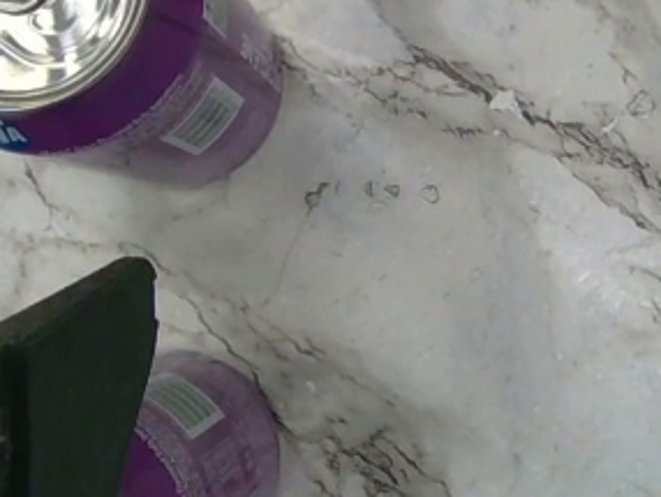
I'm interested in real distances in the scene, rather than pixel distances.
How far off is point (x=465, y=146) from point (x=657, y=299)? Use a full sentence. Answer: Point (x=465, y=146) lies at a distance from point (x=657, y=299) of about 7.6 cm.
What's the 3D distance point (x=442, y=250) to point (x=539, y=375)? Use a full sentence. Answer: Measured in 3D, the distance from point (x=442, y=250) to point (x=539, y=375) is 4.8 cm.
Straight-line distance, point (x=144, y=216) to point (x=431, y=334)? Tell me briefly. Answer: Straight-line distance, point (x=144, y=216) to point (x=431, y=334): 9.6 cm.
I want to know how far point (x=442, y=250) is from the camera. Use a full sentence. Answer: The camera is separated from point (x=442, y=250) by 28.3 cm.
From the camera, how far is point (x=657, y=299)? Use a full sentence. Answer: From the lens, point (x=657, y=299) is about 27.4 cm away.
